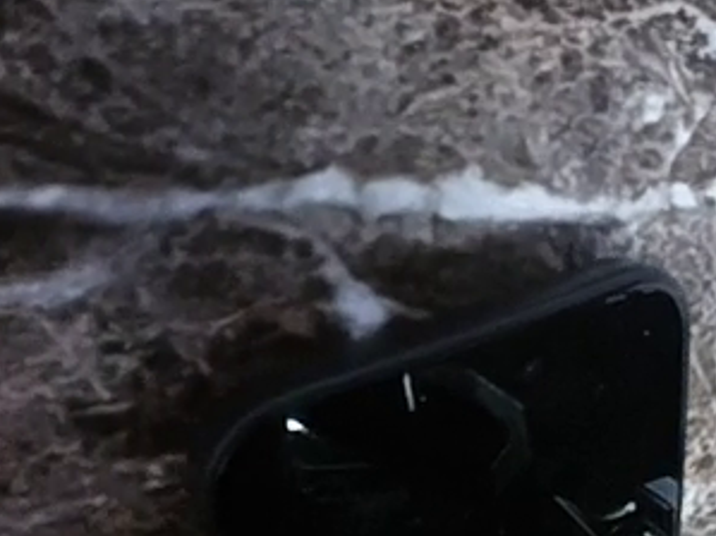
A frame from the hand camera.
Estimate depth: the point at <676, 530>. Tell me briefly.
12.2 centimeters or so.
Depth of the point at <252, 400> from the viewer? Answer in a sentence.
It's 9.5 centimeters away.
what depth is the point at <666, 393> at
Answer in a sentence.
I'd estimate 11.4 centimeters.
depth of the point at <496, 472>
Tell me briefly.
10.4 centimeters, roughly.
From this vantage point, how far off is the point at <587, 376>? Tell me briefly.
Roughly 10.7 centimeters.
